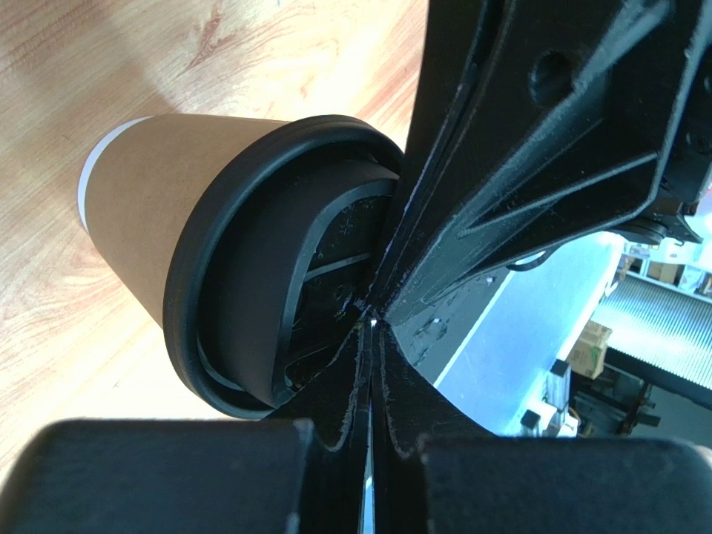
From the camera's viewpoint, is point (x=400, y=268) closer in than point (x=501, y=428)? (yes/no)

yes

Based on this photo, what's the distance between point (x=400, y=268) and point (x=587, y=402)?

about 439.0cm

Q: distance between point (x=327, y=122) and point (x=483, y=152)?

about 4.3cm

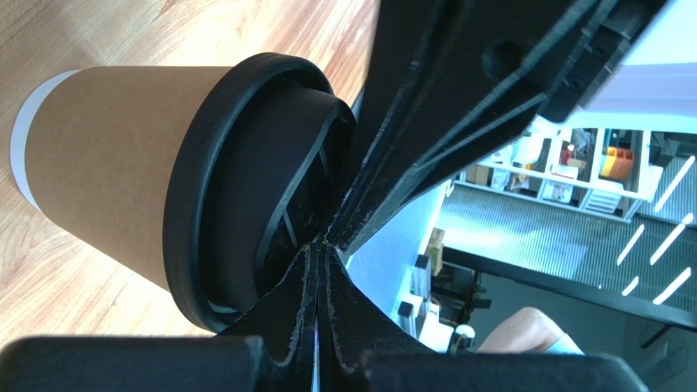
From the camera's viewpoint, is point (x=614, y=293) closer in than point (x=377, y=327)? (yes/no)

no

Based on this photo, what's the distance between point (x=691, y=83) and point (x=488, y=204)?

about 429.5cm

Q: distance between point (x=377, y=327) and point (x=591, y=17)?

about 8.6cm

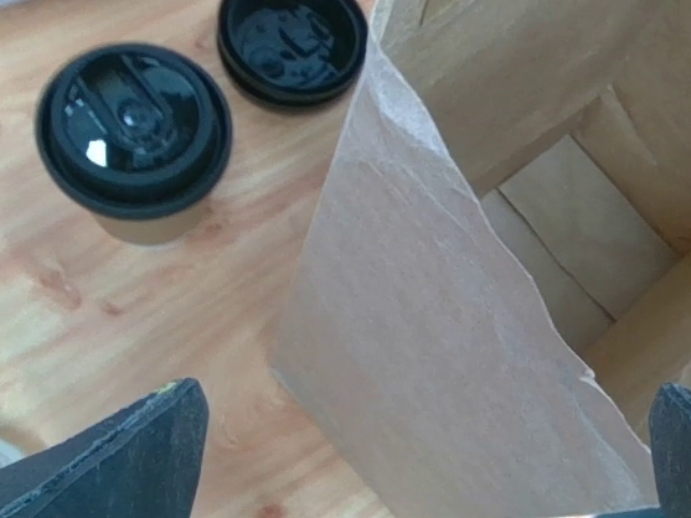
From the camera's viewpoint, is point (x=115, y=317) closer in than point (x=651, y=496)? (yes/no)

no

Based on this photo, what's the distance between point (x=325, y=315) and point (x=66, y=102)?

about 15.8cm

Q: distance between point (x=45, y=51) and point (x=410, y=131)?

about 36.7cm

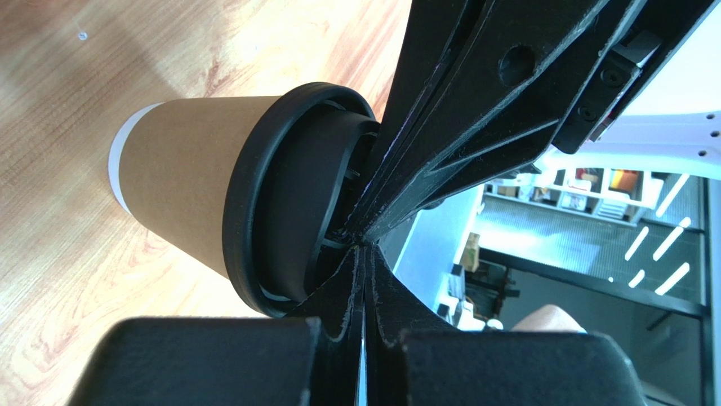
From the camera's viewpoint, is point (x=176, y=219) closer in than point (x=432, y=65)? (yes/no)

no

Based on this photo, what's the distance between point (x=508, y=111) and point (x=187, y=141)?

about 11.0cm

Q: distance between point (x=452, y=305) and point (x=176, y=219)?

about 87.9cm

